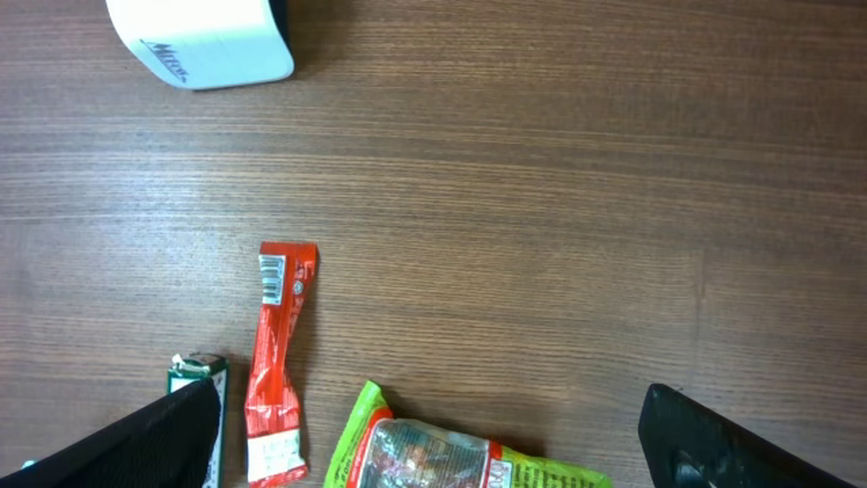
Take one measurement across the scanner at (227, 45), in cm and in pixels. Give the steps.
True size ≈ 9.0 cm
Opposite edges: (125, 45), (289, 45)
Size in pixels = 289 − 125 = 164 px
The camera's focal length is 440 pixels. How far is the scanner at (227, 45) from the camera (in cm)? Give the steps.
Distance = focal length × true size ÷ size in pixels = 440 × 9.0 ÷ 164 = 24.1 cm
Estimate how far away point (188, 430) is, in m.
0.083
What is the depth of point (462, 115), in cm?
28.7
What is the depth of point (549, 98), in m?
0.285
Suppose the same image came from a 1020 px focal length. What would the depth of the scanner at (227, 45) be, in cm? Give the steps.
Distance = focal length × true size ÷ size in pixels = 1020 × 9.0 ÷ 164 = 56.0 cm
